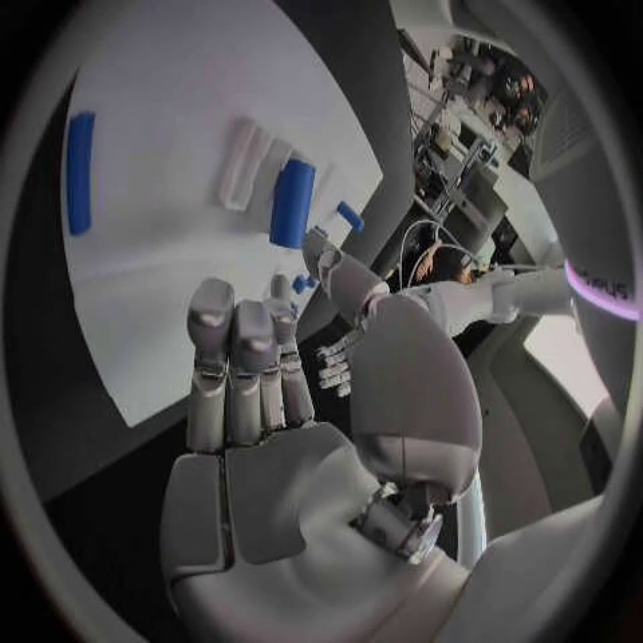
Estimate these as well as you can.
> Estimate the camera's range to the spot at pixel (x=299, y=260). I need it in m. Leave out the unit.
0.265
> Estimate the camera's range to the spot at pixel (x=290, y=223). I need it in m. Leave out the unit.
0.146
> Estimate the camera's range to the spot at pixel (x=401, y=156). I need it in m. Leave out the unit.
0.272
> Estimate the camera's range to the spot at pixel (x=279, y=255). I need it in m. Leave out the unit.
0.222
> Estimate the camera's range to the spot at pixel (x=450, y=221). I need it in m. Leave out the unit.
0.980
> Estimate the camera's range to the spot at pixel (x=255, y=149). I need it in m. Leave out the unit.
0.104
